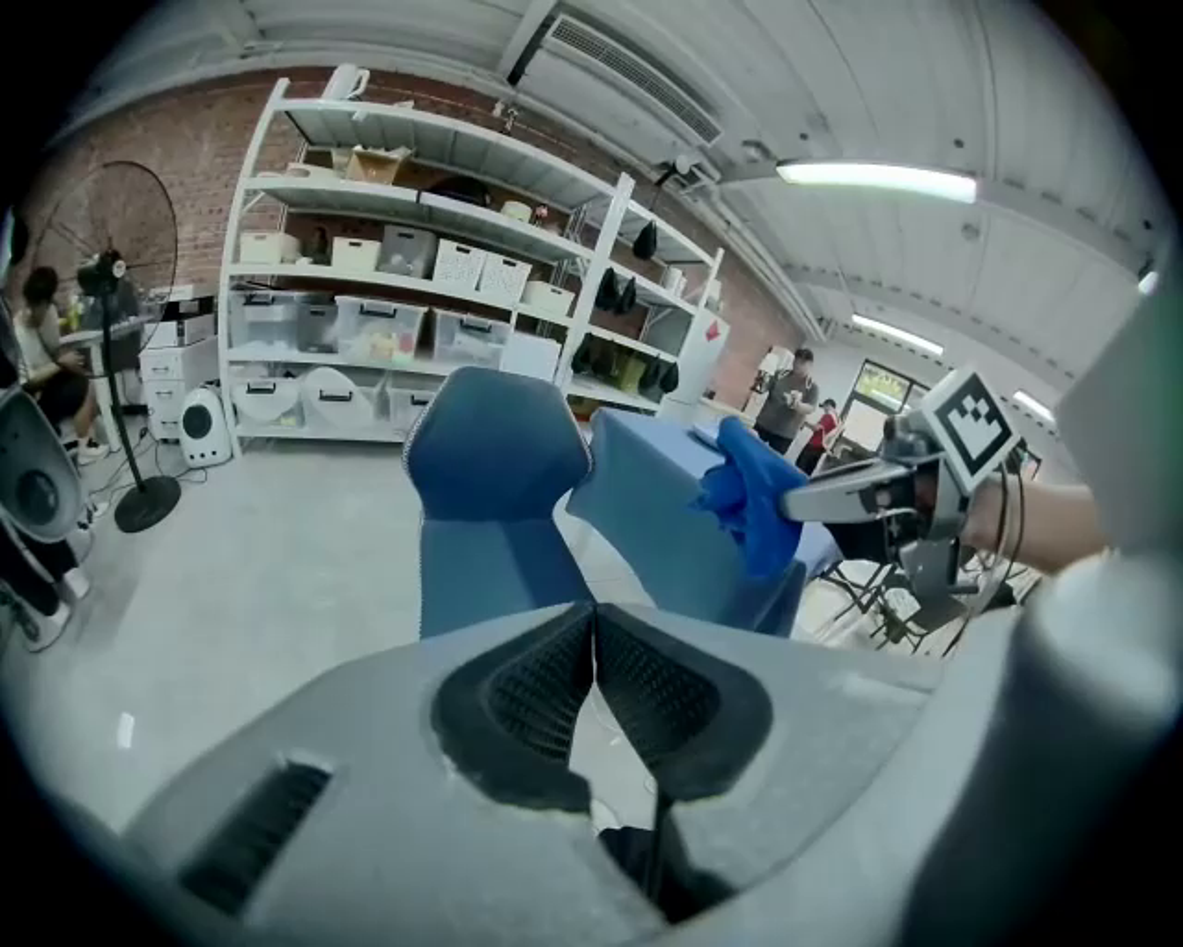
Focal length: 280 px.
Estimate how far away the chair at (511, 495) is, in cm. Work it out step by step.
True size ≈ 40.8 cm
Edge pixels: (420, 504), (567, 490)
Size in the image = √((567 - 420)² + (504 - 490)²) = 148 px
Distance = focal length · true size / size in the image = 280 · 40.8 / 148 = 77.2 cm
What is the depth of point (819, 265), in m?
2.906
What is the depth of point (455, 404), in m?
0.617
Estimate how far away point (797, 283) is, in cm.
347.9
